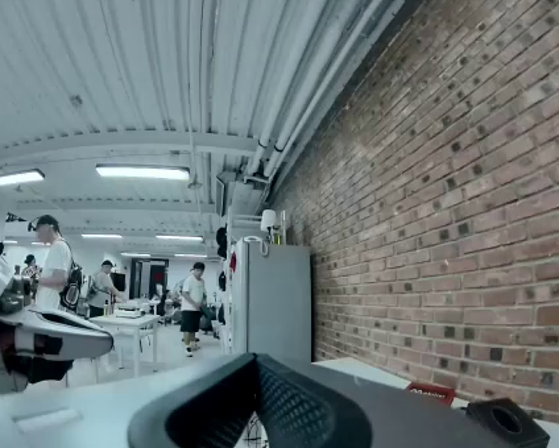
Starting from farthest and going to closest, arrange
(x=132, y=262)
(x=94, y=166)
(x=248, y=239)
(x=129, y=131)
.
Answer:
(x=132, y=262), (x=94, y=166), (x=129, y=131), (x=248, y=239)

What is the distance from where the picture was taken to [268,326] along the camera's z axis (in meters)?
1.233

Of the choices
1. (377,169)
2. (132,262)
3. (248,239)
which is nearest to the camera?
(377,169)

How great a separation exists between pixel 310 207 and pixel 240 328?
3.703 ft

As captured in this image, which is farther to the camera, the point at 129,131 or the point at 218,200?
the point at 218,200

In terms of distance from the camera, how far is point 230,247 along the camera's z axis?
180.1cm

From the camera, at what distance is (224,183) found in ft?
8.591

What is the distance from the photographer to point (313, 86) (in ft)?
4.198

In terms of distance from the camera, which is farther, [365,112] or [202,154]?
[202,154]

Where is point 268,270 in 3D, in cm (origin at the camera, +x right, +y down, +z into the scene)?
(-7.5, 32.4, 135.2)

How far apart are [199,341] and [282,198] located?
3.251 m

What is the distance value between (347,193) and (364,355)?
3.128ft

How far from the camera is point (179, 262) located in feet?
12.923

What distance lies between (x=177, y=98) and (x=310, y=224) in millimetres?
1736

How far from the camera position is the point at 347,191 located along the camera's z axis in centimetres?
124.6

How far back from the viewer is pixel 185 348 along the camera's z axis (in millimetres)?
2887

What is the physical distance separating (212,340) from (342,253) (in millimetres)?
3576

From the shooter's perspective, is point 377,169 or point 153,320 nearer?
point 377,169

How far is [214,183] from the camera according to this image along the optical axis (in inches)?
123.20

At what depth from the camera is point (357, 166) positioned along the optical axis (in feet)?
3.827

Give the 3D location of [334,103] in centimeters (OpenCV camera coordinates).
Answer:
(42.4, -92.6, 144.1)

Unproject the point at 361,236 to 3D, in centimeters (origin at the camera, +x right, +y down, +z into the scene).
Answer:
(46.0, 6.1, 108.4)

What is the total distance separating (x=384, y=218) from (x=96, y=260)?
548.7 cm
